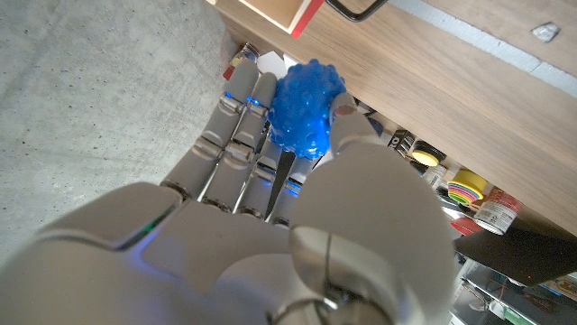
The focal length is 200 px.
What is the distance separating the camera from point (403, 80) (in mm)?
335

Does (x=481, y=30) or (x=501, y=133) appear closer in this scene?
(x=481, y=30)

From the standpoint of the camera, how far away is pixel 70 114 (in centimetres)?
47.6

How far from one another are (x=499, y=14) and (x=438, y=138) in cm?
26.9

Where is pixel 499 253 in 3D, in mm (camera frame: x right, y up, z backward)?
(662, -244, -615)

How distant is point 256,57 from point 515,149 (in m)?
0.749

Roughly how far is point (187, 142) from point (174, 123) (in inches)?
5.92

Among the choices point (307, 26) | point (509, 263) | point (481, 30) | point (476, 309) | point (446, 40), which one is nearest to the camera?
point (481, 30)

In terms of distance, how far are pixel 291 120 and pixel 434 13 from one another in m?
0.223

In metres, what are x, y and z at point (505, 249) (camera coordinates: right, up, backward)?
(0.683, -0.235, -0.618)

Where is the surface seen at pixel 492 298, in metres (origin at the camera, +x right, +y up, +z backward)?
(1.709, -0.994, -1.642)

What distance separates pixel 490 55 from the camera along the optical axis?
0.219m

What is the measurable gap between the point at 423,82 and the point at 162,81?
709 mm

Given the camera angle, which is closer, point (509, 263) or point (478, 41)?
point (478, 41)

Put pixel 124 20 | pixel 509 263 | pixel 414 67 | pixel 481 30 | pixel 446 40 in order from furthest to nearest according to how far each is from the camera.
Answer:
pixel 509 263 → pixel 124 20 → pixel 414 67 → pixel 446 40 → pixel 481 30

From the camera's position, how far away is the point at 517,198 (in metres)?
0.426

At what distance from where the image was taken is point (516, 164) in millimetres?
341

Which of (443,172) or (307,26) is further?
(443,172)

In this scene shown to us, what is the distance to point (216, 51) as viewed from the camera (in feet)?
2.564

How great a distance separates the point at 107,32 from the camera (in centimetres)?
45.3

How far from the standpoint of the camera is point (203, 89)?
2.747 feet

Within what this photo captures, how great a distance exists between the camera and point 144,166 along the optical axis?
0.785 meters

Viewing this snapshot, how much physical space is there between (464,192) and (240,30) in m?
0.842
